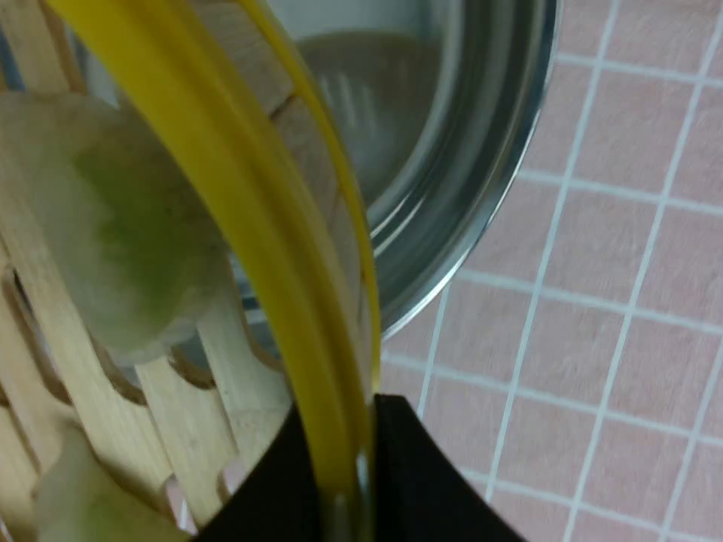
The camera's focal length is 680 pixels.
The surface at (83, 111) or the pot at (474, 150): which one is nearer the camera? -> The surface at (83, 111) is closer to the camera.
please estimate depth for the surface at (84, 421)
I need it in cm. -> Roughly 12.4 centimeters from the viewpoint.
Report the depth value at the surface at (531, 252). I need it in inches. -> It's about 11.6 inches away.
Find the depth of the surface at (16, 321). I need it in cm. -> Estimated at 11.9 centimeters.
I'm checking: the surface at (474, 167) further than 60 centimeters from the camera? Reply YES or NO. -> NO.
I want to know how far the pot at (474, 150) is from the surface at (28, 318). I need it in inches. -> My estimate is 6.9 inches.
